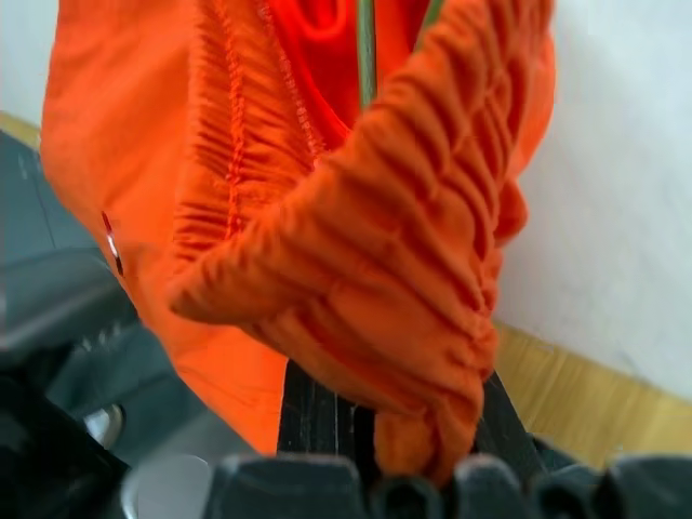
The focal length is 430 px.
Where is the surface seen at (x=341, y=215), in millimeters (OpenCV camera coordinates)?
(0, -7, 70)

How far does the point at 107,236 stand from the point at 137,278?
0.069 feet

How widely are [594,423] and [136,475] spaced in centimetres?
27.3

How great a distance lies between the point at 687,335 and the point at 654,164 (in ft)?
0.284

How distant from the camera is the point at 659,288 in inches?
7.98

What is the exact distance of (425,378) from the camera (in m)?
0.065

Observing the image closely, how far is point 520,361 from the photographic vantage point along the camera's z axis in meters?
0.204

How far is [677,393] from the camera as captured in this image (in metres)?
0.191

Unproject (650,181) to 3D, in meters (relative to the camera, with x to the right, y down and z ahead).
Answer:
(0.158, -0.040, 0.215)

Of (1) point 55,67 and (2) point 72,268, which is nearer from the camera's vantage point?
(1) point 55,67

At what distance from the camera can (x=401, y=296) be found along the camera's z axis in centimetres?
7.1

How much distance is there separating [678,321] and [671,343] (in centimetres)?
1.1

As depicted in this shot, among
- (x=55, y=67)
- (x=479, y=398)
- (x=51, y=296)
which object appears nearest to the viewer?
(x=479, y=398)

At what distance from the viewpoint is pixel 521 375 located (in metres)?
0.203

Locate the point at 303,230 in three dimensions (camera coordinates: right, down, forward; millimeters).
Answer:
(-6, -5, 72)

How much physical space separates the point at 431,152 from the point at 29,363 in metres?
0.398

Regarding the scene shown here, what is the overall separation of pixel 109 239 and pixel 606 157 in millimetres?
241

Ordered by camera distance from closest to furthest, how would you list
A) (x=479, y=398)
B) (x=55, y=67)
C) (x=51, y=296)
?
(x=479, y=398)
(x=55, y=67)
(x=51, y=296)

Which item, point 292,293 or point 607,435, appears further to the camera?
point 607,435

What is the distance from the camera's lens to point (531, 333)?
0.674ft

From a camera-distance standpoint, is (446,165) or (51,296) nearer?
(446,165)

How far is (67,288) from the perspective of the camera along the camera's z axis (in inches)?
14.92

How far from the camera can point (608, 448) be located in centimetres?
19.1
